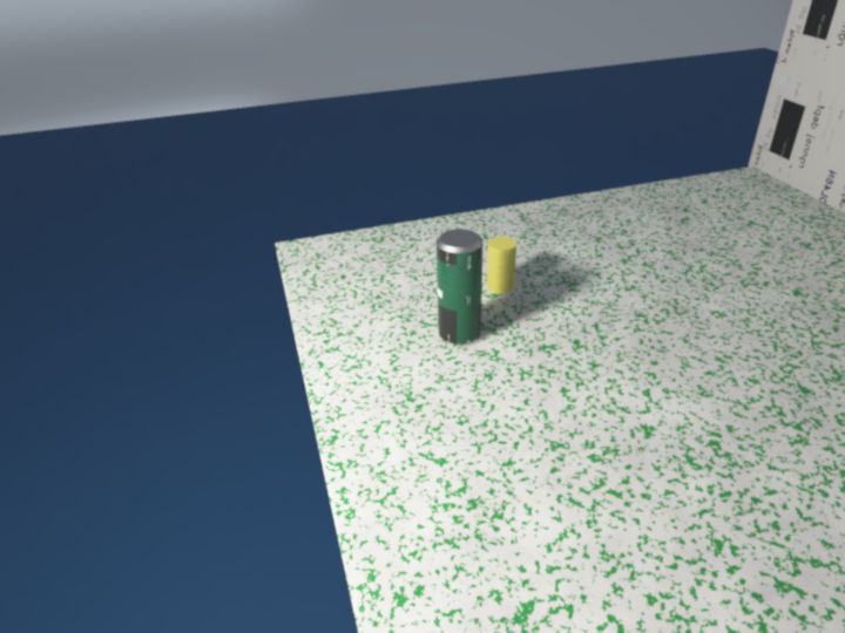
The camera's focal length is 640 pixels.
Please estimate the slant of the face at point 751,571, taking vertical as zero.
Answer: Approx. 90°
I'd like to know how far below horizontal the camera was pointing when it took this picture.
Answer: Approx. 35°
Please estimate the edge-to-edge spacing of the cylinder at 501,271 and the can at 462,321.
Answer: Approx. 7.9 centimeters
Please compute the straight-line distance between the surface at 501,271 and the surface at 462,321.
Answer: Approx. 12.9 centimeters
